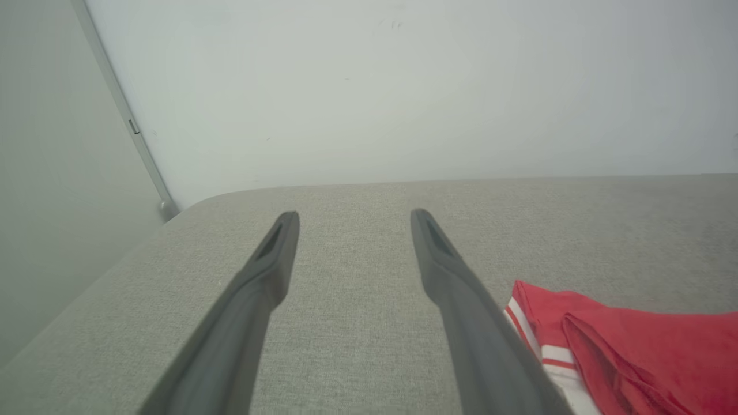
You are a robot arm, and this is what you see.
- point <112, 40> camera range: 24.5 inches
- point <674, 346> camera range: 6.1 inches
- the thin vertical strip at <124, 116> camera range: 27.0 inches
